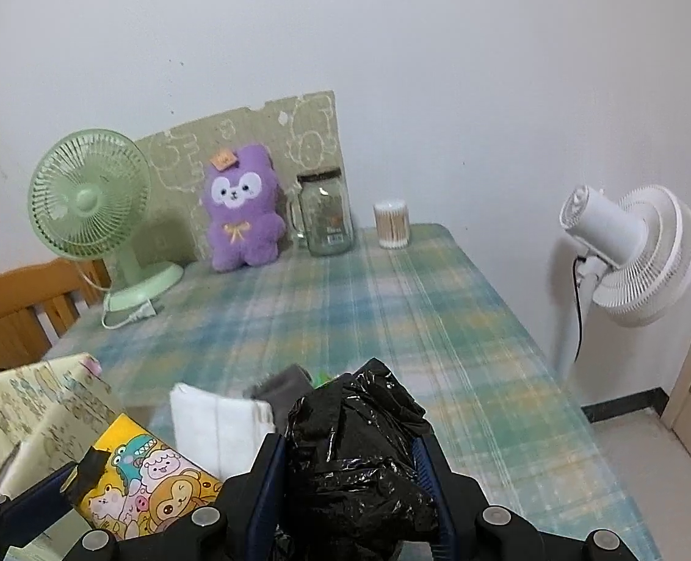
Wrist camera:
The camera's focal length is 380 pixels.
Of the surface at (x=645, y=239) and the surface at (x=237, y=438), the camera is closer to the surface at (x=237, y=438).
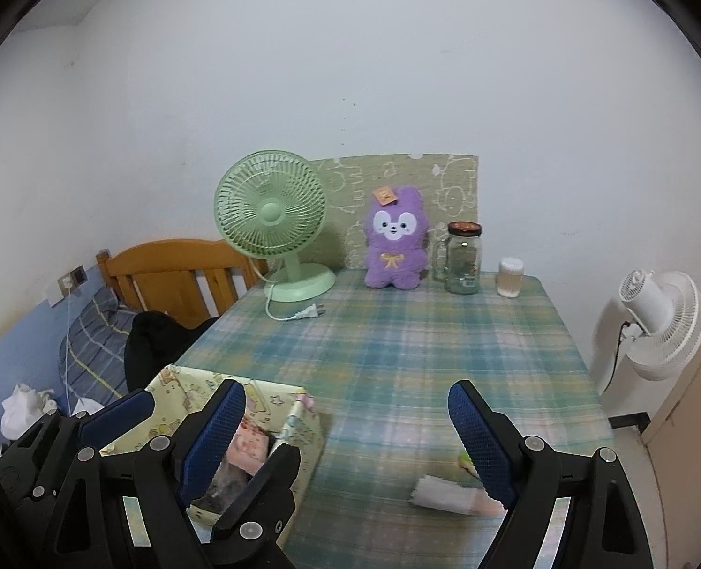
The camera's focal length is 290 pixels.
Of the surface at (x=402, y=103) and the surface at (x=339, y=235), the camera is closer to the surface at (x=402, y=103).
